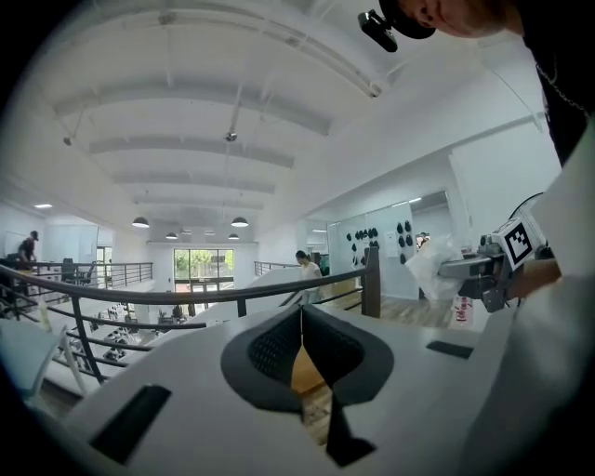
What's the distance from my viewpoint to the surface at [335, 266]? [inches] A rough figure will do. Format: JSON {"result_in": 182}
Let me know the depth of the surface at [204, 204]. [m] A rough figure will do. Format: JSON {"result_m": 4.78}
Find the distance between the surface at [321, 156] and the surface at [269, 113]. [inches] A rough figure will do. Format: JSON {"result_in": 51}
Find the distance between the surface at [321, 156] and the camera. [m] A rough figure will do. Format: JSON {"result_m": 2.67}
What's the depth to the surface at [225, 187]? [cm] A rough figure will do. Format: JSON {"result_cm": 401}
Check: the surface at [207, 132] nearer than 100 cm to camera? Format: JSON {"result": false}
